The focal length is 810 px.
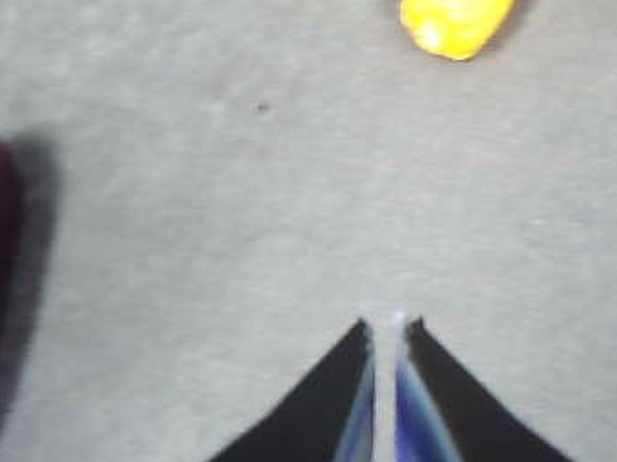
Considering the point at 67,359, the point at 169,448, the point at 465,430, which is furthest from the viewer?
the point at 67,359

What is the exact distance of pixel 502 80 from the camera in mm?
363

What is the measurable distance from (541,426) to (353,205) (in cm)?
12.0

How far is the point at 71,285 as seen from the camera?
369 mm

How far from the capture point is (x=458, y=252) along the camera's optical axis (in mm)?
337

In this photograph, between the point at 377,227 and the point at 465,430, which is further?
the point at 377,227

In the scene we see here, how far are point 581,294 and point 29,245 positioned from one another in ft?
0.790

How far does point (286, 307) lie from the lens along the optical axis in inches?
13.55

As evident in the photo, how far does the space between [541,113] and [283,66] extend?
125 millimetres

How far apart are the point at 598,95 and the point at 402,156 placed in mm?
92

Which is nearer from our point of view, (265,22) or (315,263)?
(315,263)

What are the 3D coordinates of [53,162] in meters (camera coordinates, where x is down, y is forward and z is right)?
(-0.033, 0.396, -0.118)

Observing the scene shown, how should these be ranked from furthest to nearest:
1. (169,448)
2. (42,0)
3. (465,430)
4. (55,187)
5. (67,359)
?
(42,0)
(55,187)
(67,359)
(169,448)
(465,430)

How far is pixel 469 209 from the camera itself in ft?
1.126

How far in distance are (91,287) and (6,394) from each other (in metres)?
0.053

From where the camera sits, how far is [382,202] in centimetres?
35.3

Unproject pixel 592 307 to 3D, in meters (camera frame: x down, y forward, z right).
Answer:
(0.030, 0.316, 0.112)

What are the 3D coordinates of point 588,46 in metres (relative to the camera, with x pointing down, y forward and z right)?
(-0.085, 0.360, 0.129)

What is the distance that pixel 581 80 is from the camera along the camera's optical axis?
1.164ft

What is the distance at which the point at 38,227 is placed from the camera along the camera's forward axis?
1.257ft

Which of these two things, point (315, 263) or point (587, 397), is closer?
point (587, 397)

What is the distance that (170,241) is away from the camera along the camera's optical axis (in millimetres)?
367

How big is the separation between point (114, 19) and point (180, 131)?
80 mm
